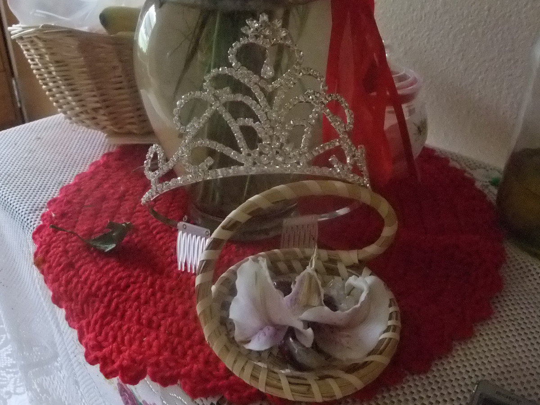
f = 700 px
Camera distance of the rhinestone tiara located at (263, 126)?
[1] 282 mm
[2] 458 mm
2
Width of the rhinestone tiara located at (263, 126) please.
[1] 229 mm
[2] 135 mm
2
